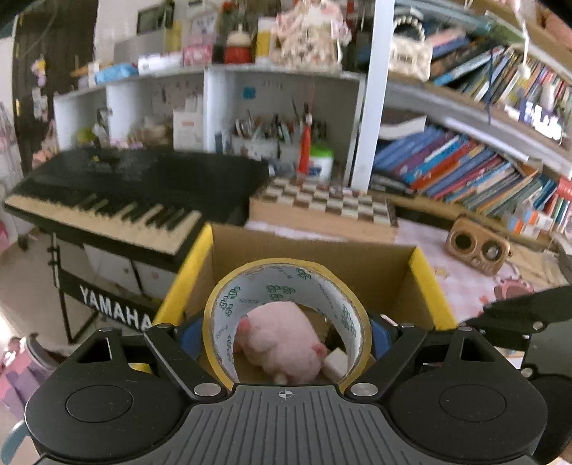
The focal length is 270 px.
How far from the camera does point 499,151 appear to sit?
0.51m

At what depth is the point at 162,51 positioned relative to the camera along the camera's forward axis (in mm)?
672

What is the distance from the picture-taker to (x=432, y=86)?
43.3cm

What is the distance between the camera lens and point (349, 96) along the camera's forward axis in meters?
0.70

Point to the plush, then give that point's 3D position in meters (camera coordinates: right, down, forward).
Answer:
(282, 343), at (-0.004, 0.088, 0.231)

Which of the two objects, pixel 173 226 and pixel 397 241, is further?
pixel 397 241

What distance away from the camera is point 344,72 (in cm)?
49.1

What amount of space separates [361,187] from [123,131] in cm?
82.1

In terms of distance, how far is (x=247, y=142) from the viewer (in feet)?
2.34

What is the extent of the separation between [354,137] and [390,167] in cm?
13.2

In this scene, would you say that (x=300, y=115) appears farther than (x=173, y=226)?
Yes

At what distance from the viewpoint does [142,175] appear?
568 mm

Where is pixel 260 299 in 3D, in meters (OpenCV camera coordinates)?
(-0.016, 0.032, 0.159)

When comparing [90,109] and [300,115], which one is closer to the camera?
[300,115]

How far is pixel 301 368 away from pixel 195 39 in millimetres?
776

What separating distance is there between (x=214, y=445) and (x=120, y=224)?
0.52 metres

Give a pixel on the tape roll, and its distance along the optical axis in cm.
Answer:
(286, 286), 15.6 cm

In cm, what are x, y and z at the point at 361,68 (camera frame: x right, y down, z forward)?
(16.5, -39.4, 47.7)

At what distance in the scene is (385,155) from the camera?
0.61m
